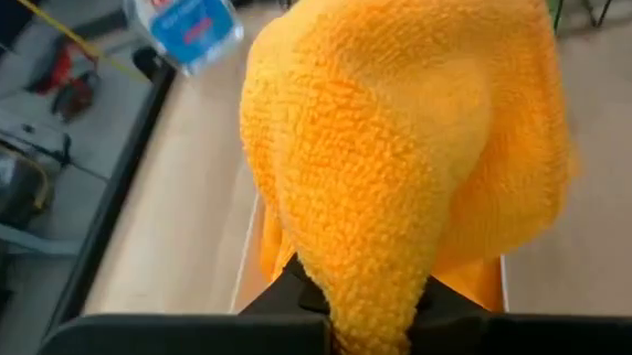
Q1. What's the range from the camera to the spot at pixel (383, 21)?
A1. It's about 6.9 centimetres away.

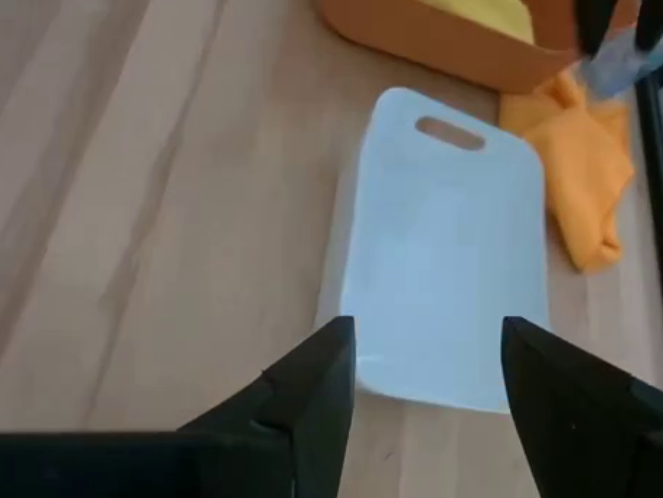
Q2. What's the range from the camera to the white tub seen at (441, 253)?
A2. It's about 37.1 centimetres away.

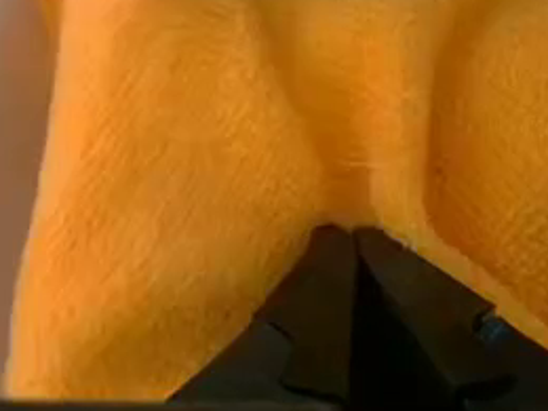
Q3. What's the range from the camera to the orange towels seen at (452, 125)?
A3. It's about 10.8 centimetres away.

